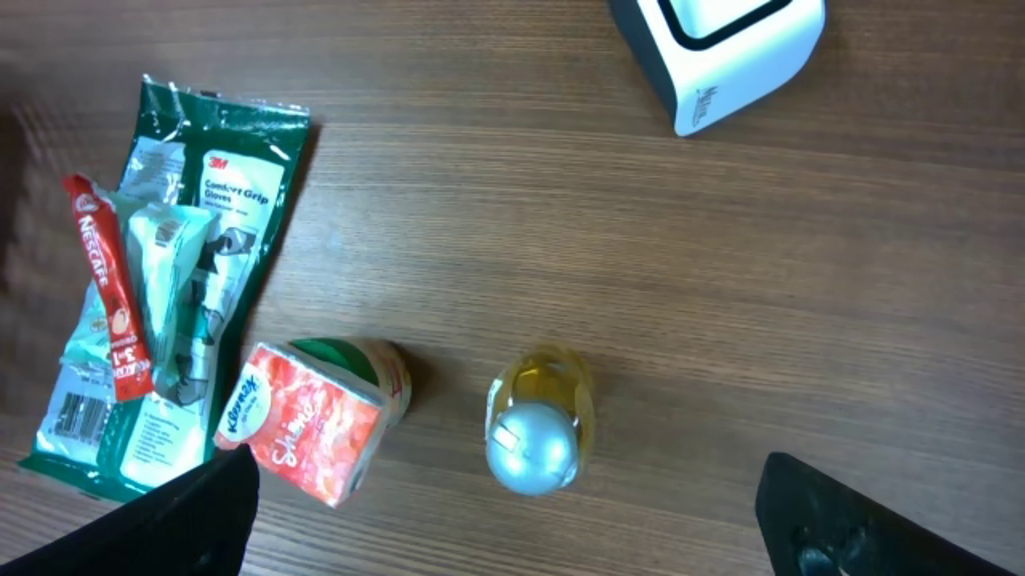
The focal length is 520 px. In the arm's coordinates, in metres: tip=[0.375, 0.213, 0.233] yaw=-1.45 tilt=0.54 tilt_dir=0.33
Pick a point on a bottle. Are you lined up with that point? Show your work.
Bottle: at (538, 424)
Spot straight below the gripper: (536, 415)
Offset right in the picture ≈ 0.001 m
Offset up in the picture ≈ -0.003 m
Picture right, in the arm's axes = (cos(yaw), sin(yaw)) = (cos(-1.45), sin(-1.45)) = (0.121, -0.993)
Picture up, in the arm's axes = (-sin(yaw), cos(yaw)) = (0.993, 0.121)
Move = offset right * picture right + offset up * picture up = 0.001 * (0.121, -0.993) + (-0.003) * (0.993, 0.121) = (-0.003, -0.001) m
Goal = tip + move = (0.375, 0.213) + (-0.003, -0.001) = (0.372, 0.212) m
Length of the move = sqrt((-0.003)^2 + (-0.001)^2) = 0.003 m
Lined up (within 0.02 m)? 0.003 < 0.02, so yes
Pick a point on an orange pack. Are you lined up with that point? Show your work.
Orange pack: at (308, 415)
Spot straight below the gripper: (536, 415)
Offset right in the picture ≈ -0.110 m
Offset up in the picture ≈ -0.011 m
Picture right, in the arm's axes = (cos(yaw), sin(yaw)) = (cos(-1.45), sin(-1.45)) = (0.121, -0.993)
Picture up, in the arm's axes = (-sin(yaw), cos(yaw)) = (0.993, 0.121)
Move = offset right * picture right + offset up * picture up = -0.110 * (0.121, -0.993) + (-0.011) * (0.993, 0.121) = (-0.024, 0.108) m
Goal = tip + move = (0.375, 0.213) + (-0.024, 0.108) = (0.351, 0.321) m
Length of the move = sqrt((-0.024)^2 + 0.108^2) = 0.111 m
Lined up (within 0.02 m)? 0.111 >= 0.02, so no
